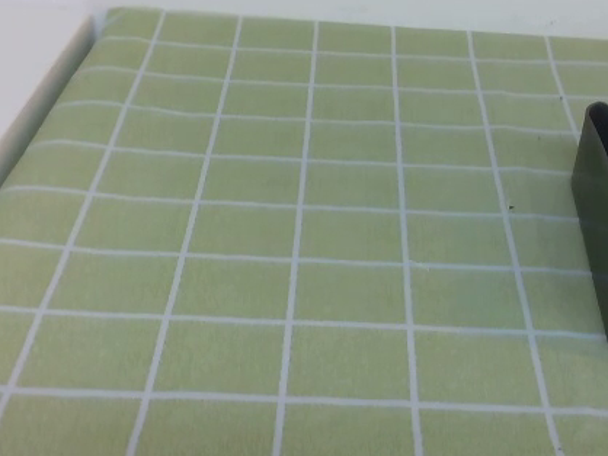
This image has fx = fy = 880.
Operator: In this picture, how far from the camera is the surface at column 200, row 398 in cm?
Robot: 32.6 cm
Operator: Roughly how much farther back than the surface at column 256, row 421 is the surface at column 408, row 212 in cm?
Robot: 10.7 cm
Operator: How far does the surface at column 21, row 212 lie from the point of view of this shot in cm?
Robot: 41.8 cm
Operator: How far does the surface at column 106, row 283 lie from the point of view of this shot in cm?
Robot: 37.9 cm
Operator: In terms of depth, which comes first from the camera: the surface at column 136, row 105 or the surface at column 170, row 342?
Robot: The surface at column 170, row 342
